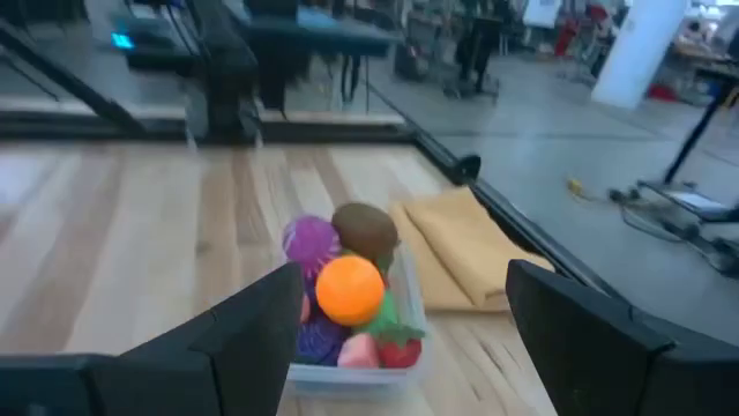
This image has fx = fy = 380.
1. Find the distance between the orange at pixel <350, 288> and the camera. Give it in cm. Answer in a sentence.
Relative to the camera, the orange at pixel <350, 288> sits at a depth of 27.8 cm.
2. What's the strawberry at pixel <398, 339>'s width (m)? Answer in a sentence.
The true width of the strawberry at pixel <398, 339> is 0.029 m.
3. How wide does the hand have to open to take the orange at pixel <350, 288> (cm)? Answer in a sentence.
The breadth of the orange at pixel <350, 288> is about 5.1 cm.
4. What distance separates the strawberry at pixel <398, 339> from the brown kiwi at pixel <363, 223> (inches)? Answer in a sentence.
distance from the strawberry at pixel <398, 339> to the brown kiwi at pixel <363, 223> is roughly 4.3 in
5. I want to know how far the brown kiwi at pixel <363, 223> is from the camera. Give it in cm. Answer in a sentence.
The estimated depth of the brown kiwi at pixel <363, 223> from the camera is 33.0 cm.
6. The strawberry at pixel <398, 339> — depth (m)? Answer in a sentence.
Relative to the camera, the strawberry at pixel <398, 339> sits at a depth of 0.259 m.
